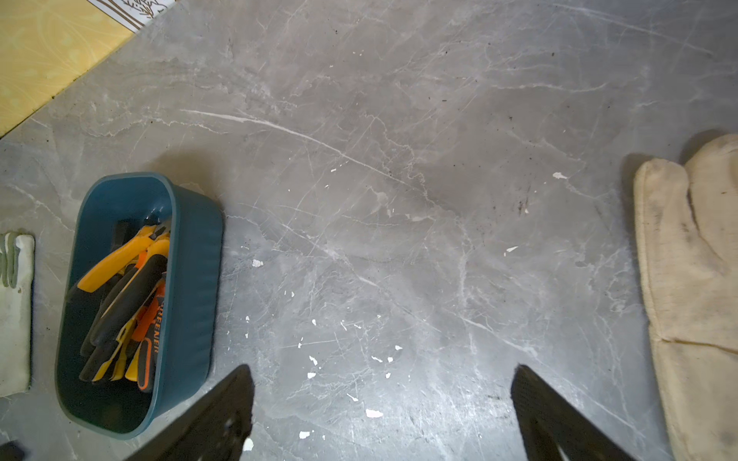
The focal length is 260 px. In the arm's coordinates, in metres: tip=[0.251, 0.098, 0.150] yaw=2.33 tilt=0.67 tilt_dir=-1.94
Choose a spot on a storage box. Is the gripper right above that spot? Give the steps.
Storage box: pixel (195, 287)
Where the gripper would land: (430, 315)
Error right in the picture ≈ -0.242 m
Error up in the picture ≈ 0.018 m
Picture right, in the arm's axes = (cos(yaw), sin(yaw)) = (cos(2.33), sin(2.33)) = (-0.688, 0.725)
Picture up, in the arm's axes = (-sin(yaw), cos(yaw)) = (-0.725, -0.688)
Move = error right · picture right + error up · picture up = -0.242 · (-0.688, 0.725) + 0.018 · (-0.725, -0.688) = (0.153, -0.188) m
Goal = tip + move = (0.251, 0.098) + (0.153, -0.188) = (0.404, -0.090) m
Distance to move = √(0.153² + (-0.188)²) = 0.242 m
Lined up (within 0.02 m)? 0.242 ≥ 0.02, so no
